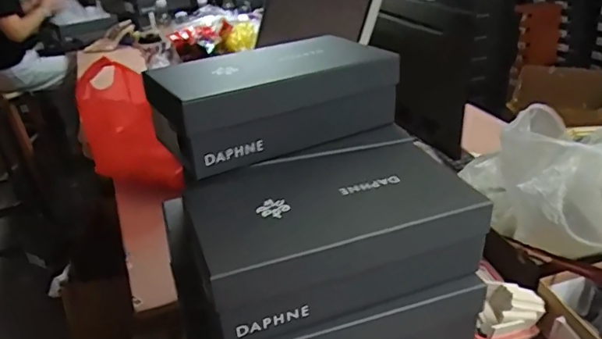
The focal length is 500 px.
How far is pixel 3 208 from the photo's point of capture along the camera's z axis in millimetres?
2116

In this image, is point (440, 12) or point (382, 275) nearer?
point (382, 275)

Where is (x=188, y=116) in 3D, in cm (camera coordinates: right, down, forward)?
(-11.8, -5.5, 52.4)

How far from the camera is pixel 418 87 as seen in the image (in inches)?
42.36

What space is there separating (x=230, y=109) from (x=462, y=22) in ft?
2.215

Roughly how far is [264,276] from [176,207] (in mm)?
289

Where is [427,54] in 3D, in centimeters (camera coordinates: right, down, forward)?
(26.1, -23.6, 103.3)

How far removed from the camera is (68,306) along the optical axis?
1.396 metres

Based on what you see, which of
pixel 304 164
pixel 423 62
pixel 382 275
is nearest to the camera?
pixel 382 275

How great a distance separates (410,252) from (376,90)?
0.249m

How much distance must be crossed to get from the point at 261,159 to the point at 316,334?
219 millimetres

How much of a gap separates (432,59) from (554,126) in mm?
351

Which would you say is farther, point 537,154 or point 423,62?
point 423,62

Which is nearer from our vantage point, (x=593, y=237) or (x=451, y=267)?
(x=451, y=267)

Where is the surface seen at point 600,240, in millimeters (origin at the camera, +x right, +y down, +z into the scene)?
(419, 99, 703)

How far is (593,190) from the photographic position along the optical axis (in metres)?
0.686

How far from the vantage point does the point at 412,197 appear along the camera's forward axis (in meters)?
0.585

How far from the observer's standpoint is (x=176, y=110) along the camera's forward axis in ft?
1.913

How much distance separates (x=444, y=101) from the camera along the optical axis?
1115 millimetres

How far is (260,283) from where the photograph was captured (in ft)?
1.496

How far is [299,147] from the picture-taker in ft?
2.080

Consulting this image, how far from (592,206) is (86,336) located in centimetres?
131.2

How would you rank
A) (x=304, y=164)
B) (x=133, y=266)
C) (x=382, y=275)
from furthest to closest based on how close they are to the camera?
1. (x=133, y=266)
2. (x=304, y=164)
3. (x=382, y=275)
